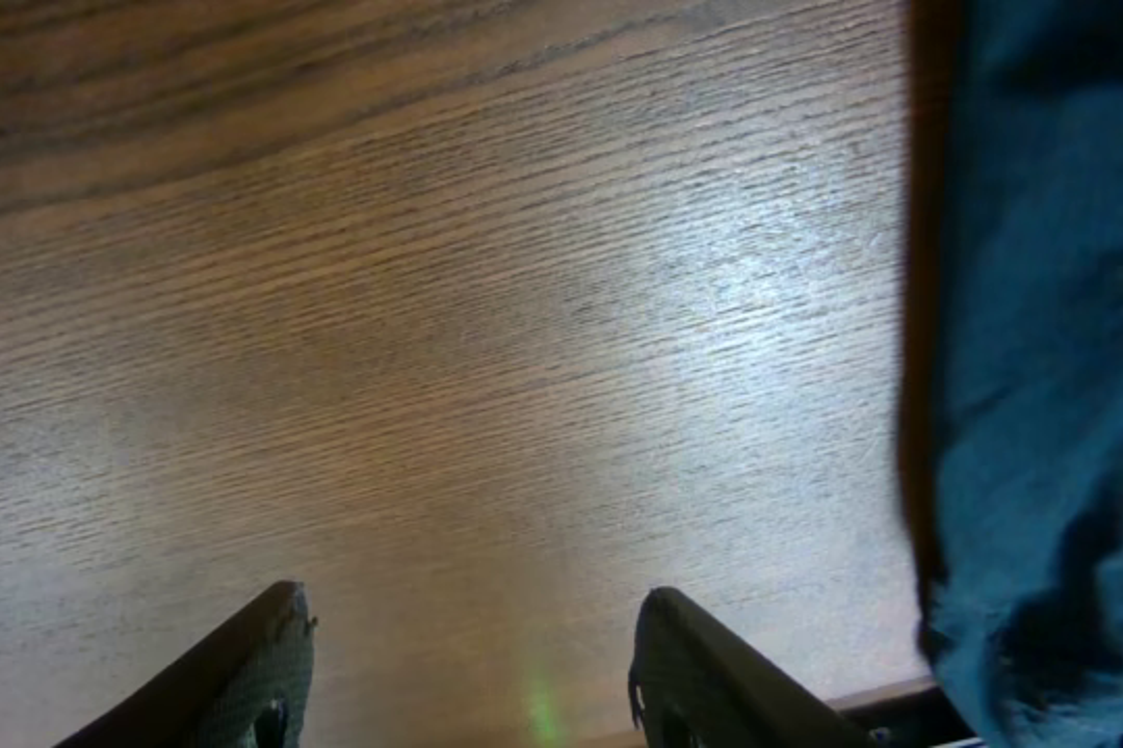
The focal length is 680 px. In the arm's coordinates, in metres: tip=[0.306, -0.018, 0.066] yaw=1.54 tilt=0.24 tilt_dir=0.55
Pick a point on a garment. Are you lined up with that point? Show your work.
Garment: at (1034, 624)
Where the gripper would land: (430, 330)
Error right in the picture ≈ 0.209 m
Error up in the picture ≈ -0.128 m
Picture right, in the arm's axes = (cos(yaw), sin(yaw)) = (cos(1.54), sin(1.54)) = (0.031, 1.000)
Picture up, in the arm's axes = (-sin(yaw), cos(yaw)) = (-1.000, 0.031)
Move = error right × picture right + error up × picture up = 0.209 × (0.031, 1.000) + (-0.128) × (-1.000, 0.031) = (0.134, 0.205) m
Target = tip + move = (0.306, -0.018) + (0.134, 0.205) = (0.440, 0.187) m
Length of the move = √(0.134² + 0.205²) = 0.245 m
Lined up (within 0.02 m)? 0.245 ≥ 0.02, so no
